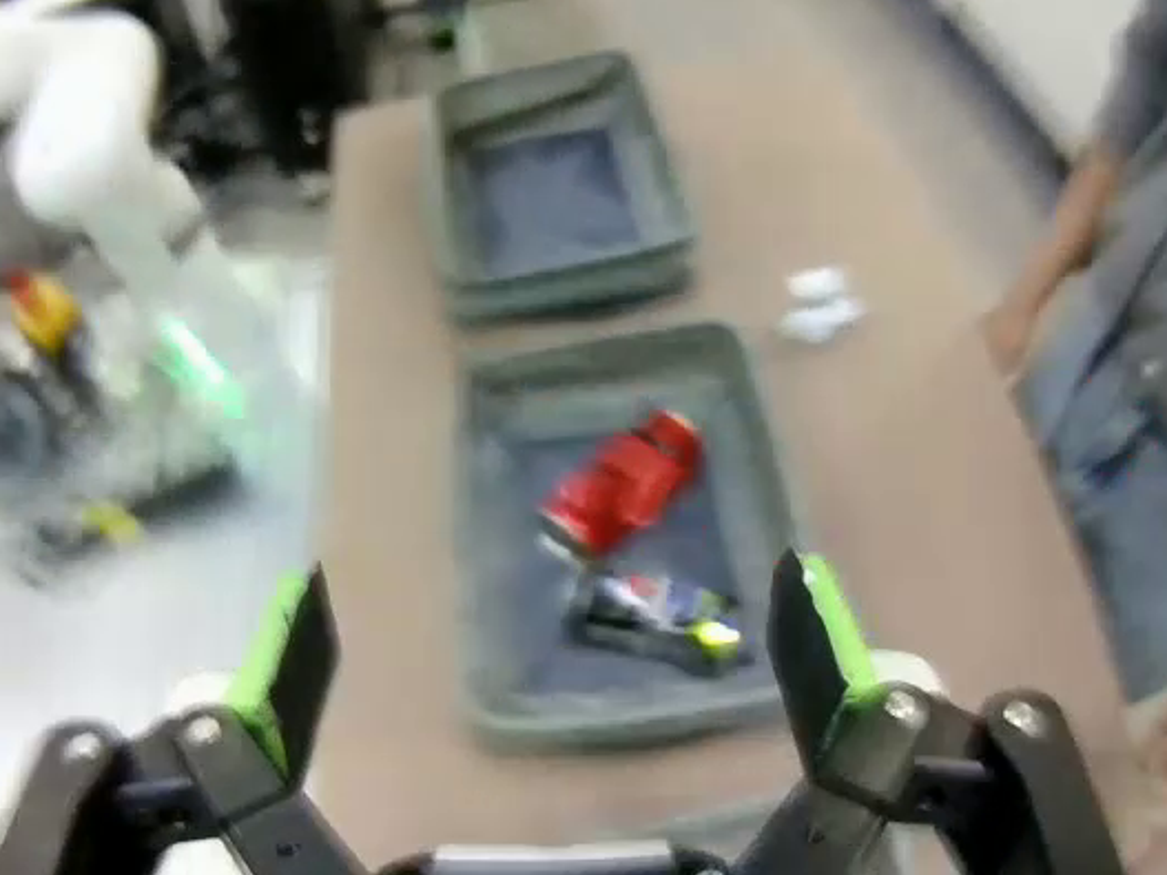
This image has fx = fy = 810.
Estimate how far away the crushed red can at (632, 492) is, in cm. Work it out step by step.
True size ≈ 6.5 cm
Edges: (596, 452), (655, 519)
Apparent size = √((655 - 596)² + (519 - 452)²) = 89 px
Distance = focal length × true size / apparent size = 810 × 6.5 / 89 = 59.2 cm
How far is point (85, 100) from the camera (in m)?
0.607
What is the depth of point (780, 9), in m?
2.583
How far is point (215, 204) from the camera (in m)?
2.295
